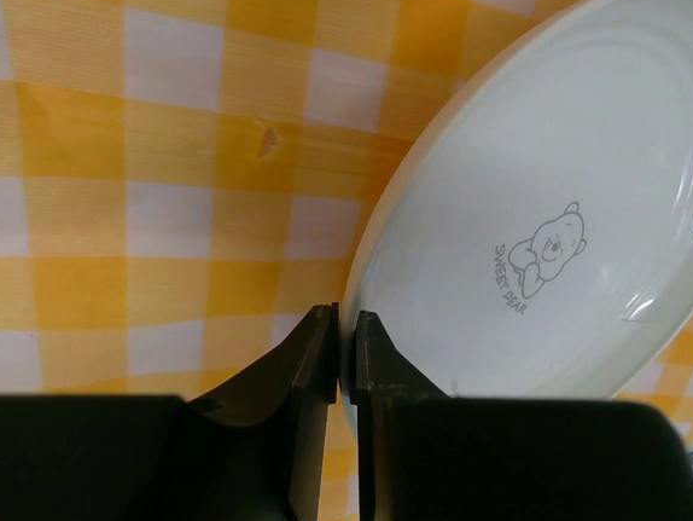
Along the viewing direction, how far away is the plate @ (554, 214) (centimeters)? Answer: The depth is 17.4 cm.
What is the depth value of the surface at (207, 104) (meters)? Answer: About 0.143 m from the camera.
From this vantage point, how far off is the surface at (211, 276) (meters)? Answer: That's 0.169 m.
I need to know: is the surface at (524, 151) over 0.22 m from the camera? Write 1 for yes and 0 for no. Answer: 0
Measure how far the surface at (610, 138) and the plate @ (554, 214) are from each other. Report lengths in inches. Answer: It's about 1.3 in.
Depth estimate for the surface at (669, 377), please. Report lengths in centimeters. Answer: Estimated at 32.7 cm.
